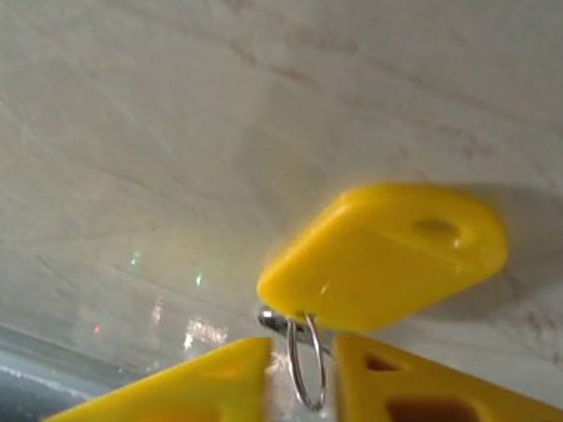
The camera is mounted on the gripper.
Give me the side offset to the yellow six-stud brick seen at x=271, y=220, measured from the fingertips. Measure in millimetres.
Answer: Not in this picture
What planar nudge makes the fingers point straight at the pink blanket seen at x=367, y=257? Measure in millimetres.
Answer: Not in the image
Give the pixel coordinates of a yellow key.
Answer: x=388, y=255
